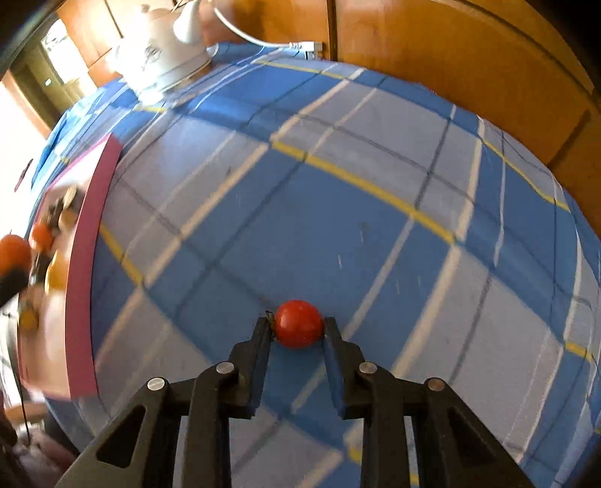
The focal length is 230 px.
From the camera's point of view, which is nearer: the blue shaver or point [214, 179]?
Not visible
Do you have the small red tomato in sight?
Yes
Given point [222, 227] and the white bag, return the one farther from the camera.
Not in this picture
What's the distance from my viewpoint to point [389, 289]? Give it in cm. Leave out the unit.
13
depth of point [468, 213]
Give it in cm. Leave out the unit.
14
